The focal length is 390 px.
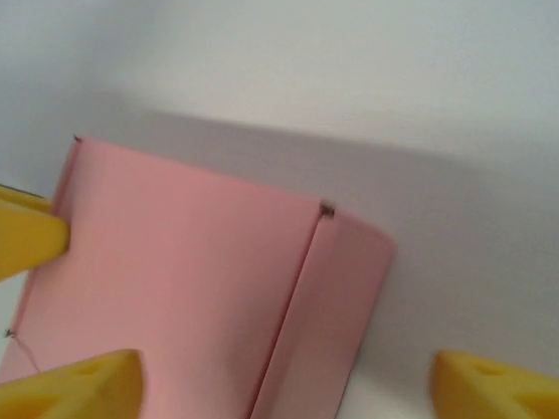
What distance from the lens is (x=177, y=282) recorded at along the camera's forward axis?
4.96 inches

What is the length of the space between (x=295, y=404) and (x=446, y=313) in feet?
0.160

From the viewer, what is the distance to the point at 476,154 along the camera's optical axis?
0.371 feet

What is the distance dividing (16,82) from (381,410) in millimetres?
422

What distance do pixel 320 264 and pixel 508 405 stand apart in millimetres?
48

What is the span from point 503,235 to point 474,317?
0.077 feet

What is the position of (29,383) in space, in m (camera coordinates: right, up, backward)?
(-0.047, -0.033, -0.074)

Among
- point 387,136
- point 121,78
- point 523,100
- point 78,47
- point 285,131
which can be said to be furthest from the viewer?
point 78,47

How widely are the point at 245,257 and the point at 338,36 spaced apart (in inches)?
3.84

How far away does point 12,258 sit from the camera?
15.5 centimetres

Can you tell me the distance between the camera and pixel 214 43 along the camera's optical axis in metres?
0.201

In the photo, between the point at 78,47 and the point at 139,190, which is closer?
the point at 139,190

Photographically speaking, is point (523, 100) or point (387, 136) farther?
point (387, 136)

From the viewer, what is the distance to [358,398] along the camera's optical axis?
118 mm

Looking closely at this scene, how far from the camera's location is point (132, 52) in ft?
0.821

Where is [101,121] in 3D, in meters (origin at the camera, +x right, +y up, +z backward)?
(-0.115, 0.057, -0.256)

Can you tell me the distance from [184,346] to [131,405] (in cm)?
3.2

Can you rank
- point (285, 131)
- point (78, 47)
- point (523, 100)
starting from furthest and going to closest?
1. point (78, 47)
2. point (285, 131)
3. point (523, 100)

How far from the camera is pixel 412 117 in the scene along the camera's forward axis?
0.419 feet

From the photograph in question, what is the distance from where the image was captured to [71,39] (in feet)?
1.035

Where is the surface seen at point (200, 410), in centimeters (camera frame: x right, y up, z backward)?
(-2.2, -5.6, -10.7)

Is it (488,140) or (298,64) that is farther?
(298,64)

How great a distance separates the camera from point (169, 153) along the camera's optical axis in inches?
8.03
